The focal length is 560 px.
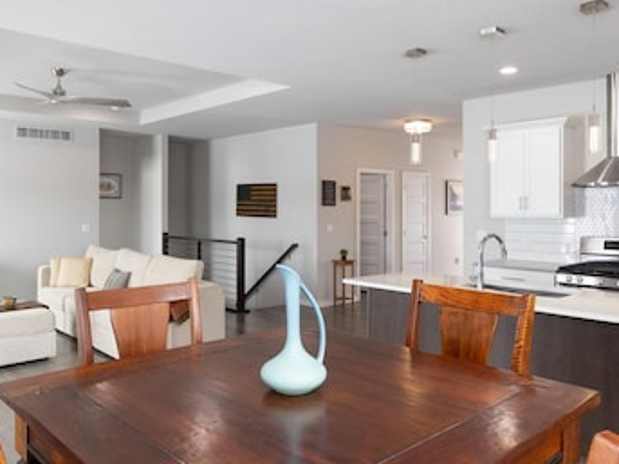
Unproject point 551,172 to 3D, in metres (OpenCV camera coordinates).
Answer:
(2.22, -0.55, 5.19)

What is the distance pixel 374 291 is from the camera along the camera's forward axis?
4.19 metres

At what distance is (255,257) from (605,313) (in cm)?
612

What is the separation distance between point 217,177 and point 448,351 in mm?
7595

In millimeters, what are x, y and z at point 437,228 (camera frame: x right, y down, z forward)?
(2095, -68, 9232)

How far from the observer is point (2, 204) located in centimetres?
717

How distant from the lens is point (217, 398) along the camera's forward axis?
5.00 ft

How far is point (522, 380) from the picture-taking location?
1723 mm

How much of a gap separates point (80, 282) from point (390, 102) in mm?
4110

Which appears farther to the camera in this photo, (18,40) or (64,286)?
(64,286)

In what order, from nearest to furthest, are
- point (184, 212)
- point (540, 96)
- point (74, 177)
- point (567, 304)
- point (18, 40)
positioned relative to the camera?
point (567, 304), point (18, 40), point (540, 96), point (74, 177), point (184, 212)

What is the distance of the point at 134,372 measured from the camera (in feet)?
5.68

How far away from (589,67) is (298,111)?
3.11 meters

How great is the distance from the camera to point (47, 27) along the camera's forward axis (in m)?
3.56

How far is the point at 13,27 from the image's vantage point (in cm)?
354

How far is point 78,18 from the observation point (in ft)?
11.2

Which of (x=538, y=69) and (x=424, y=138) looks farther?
(x=424, y=138)

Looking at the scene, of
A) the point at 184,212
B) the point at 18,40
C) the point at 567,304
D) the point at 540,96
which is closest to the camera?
the point at 567,304

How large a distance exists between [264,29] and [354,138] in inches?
176

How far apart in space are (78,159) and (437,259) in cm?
581

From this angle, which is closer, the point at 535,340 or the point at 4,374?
the point at 535,340

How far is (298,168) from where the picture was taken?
779 cm

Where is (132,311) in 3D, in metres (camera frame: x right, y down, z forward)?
(-0.66, 0.30, 2.07)
